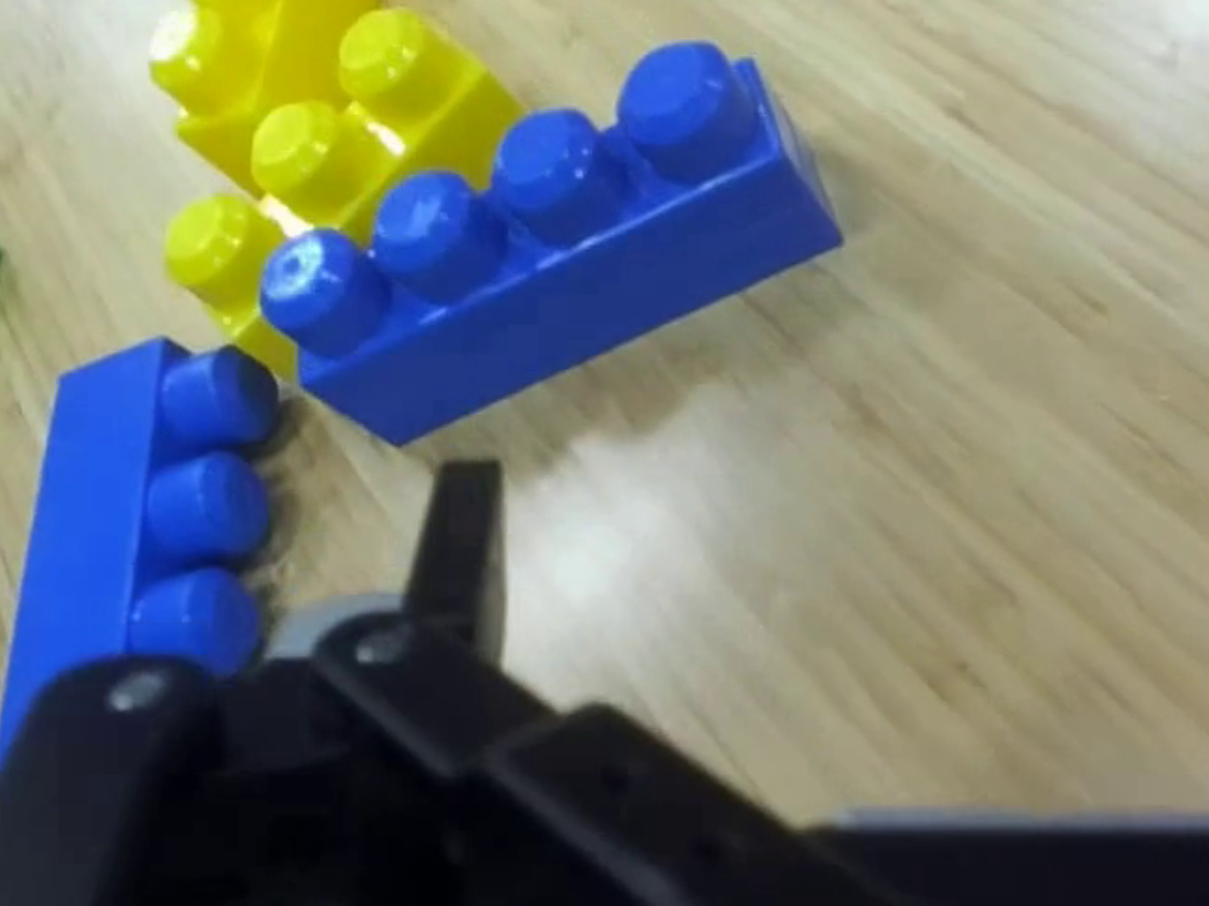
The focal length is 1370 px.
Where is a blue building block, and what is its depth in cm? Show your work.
Pixel: (632, 220)
Edge pixels: (300, 355), (792, 126)
Apparent size = √((792 − 300)² + (355 − 126)²) = 543 px
Physical size ≈ 12.0 cm
Distance from the camera = focal length × physical size / apparent size = 1370 × 12.0 / 543 = 30.3 cm
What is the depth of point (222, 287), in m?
0.339
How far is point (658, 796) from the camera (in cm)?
8.9
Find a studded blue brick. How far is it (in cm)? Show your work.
Pixel: (149, 524)
Edge pixels: (28, 539), (234, 573)
Apparent size = √((234 − 28)² + (573 − 539)²) = 209 px
Physical size ≈ 5.0 cm
Distance from the camera = focal length × physical size / apparent size = 1370 × 5.0 / 209 = 32.8 cm
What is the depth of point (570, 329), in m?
0.316
